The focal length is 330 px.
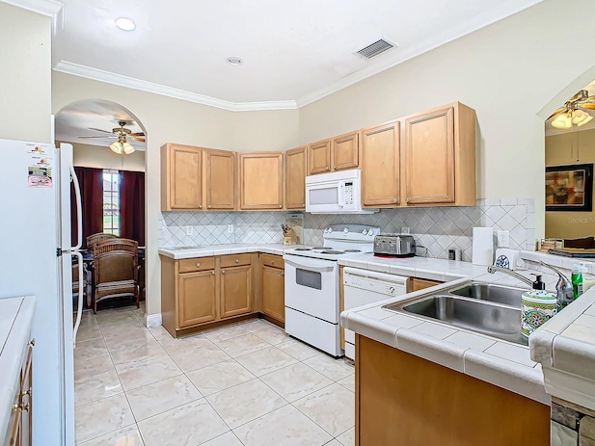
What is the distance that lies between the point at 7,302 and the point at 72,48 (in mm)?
2551

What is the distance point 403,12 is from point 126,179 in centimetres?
642

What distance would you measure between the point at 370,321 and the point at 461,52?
2647 mm

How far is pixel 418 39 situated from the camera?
9.53 feet

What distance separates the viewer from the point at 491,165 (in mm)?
2602

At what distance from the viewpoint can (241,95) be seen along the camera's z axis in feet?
13.9

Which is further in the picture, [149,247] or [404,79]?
[149,247]

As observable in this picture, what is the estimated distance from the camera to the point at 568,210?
14.8ft

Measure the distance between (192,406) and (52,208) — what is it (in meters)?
1.56

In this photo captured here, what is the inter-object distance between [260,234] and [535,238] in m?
3.16

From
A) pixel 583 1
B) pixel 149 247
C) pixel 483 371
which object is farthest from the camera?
pixel 149 247

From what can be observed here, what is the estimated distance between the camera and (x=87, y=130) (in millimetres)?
5964

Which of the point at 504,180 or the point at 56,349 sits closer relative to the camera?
the point at 56,349

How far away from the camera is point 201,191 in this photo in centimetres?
395

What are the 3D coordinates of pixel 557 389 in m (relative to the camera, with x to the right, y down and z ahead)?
(0.47, 0.30, 0.59)

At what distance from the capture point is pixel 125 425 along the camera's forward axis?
6.73 feet

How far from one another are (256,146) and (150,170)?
1415 mm

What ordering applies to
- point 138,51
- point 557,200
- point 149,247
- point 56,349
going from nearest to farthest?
point 56,349 → point 138,51 → point 149,247 → point 557,200

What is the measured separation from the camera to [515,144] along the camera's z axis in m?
2.46

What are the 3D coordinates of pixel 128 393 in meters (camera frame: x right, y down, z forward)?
(-1.25, 1.26, 2.42)

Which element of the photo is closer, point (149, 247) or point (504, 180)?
point (504, 180)

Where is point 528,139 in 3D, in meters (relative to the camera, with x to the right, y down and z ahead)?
(1.69, -0.61, 2.39)

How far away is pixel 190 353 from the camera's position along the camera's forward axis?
314 cm
